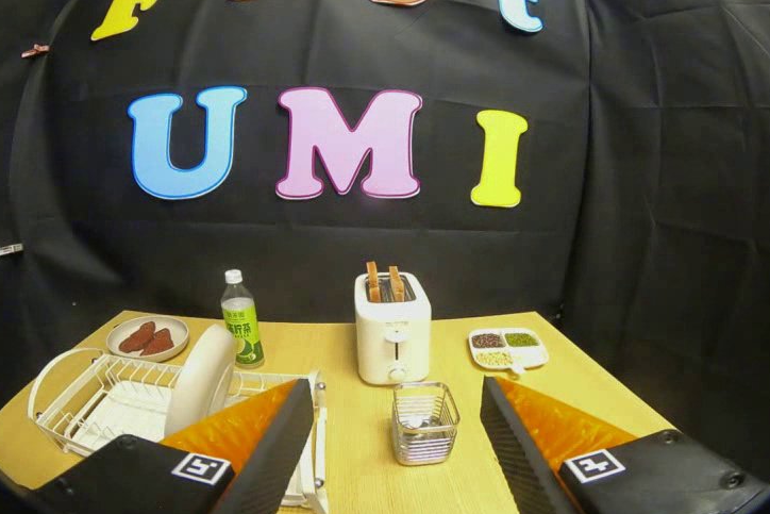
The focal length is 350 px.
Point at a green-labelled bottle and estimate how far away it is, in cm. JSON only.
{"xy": [240, 310], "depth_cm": 54.0}
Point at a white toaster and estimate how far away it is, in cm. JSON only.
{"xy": [391, 320], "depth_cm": 51.4}
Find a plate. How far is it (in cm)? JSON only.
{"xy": [122, 331], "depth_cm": 57.3}
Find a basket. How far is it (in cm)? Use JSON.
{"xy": [424, 416], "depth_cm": 42.4}
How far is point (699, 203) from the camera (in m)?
0.69
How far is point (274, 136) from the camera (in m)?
0.74
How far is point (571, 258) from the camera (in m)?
1.06
